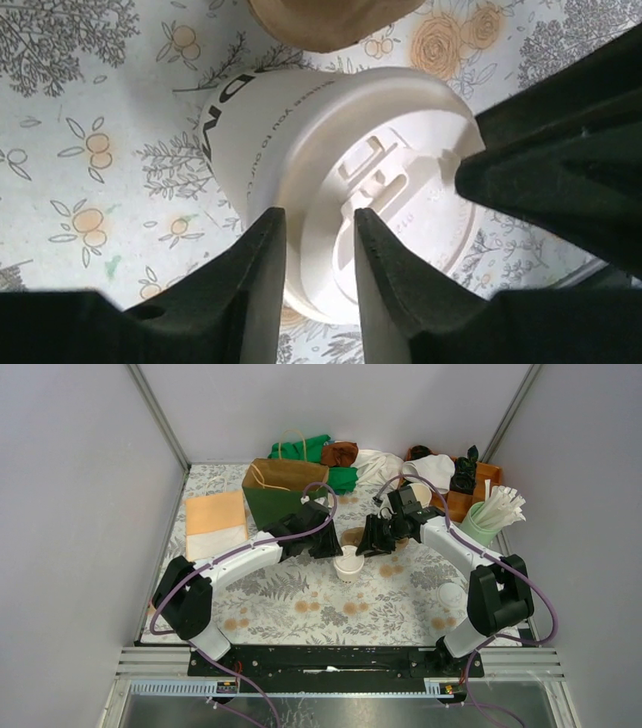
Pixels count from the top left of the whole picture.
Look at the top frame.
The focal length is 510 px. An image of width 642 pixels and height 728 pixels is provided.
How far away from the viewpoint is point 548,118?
174 mm

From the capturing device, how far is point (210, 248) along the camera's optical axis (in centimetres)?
27.5

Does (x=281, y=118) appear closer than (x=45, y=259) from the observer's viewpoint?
Yes

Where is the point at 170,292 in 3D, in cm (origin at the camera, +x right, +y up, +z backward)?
(-2.4, -1.8, -8.4)

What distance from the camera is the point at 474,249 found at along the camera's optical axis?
1.276 ft

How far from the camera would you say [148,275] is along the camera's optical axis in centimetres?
26.2

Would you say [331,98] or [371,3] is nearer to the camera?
[331,98]

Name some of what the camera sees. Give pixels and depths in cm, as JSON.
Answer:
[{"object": "takeout coffee", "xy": [346, 177], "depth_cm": 15.1}]

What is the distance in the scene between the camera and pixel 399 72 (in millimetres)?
160

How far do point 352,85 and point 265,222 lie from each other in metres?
0.052

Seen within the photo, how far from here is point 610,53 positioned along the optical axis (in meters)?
0.158

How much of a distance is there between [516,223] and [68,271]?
31.8 cm

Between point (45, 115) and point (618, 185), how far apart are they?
0.698 ft

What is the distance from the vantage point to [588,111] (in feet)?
0.458

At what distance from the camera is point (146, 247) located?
10.09 inches

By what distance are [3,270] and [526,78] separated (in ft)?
1.086

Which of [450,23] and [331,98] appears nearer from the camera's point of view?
[331,98]

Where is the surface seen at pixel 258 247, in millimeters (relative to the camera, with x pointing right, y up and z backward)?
(-13, -13, -108)
